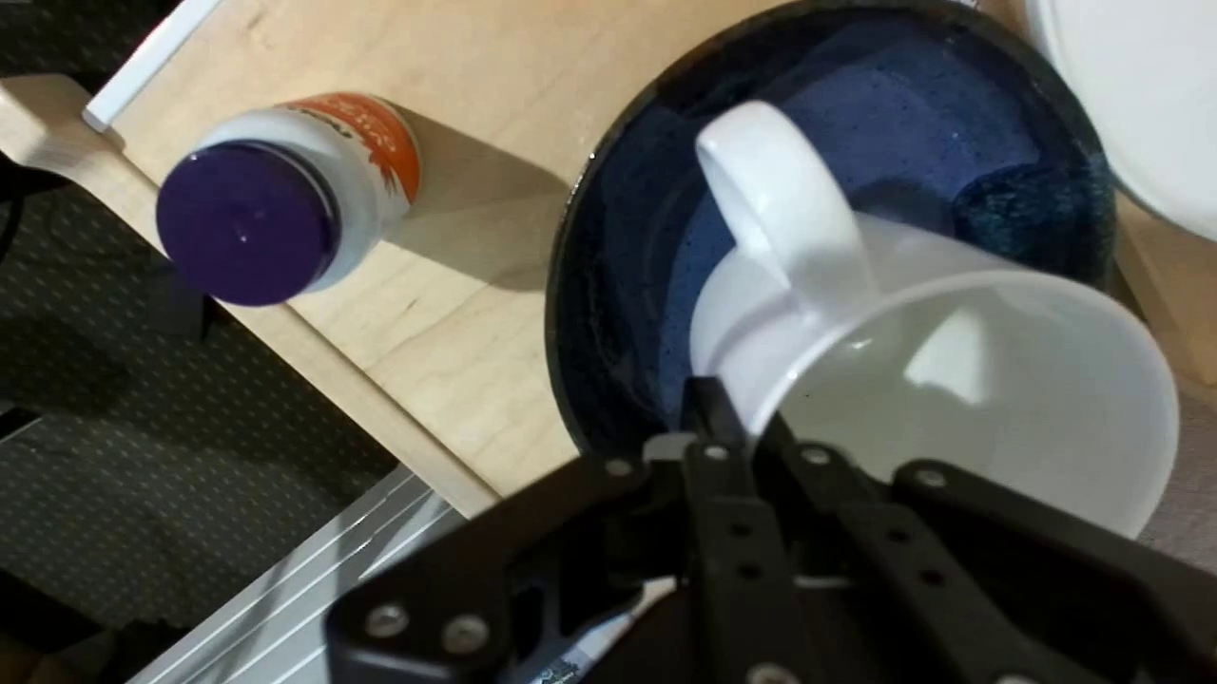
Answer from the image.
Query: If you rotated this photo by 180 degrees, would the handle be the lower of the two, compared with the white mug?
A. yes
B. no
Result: A.
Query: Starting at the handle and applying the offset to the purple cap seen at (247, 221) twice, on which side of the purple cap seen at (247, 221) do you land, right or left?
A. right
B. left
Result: B.
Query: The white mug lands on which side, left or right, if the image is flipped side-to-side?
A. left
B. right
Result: A.
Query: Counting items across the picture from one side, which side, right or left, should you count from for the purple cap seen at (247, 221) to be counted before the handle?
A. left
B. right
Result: A.
